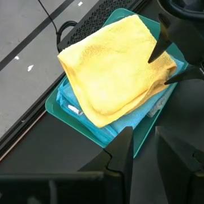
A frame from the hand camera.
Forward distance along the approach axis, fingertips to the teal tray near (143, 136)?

211 mm.

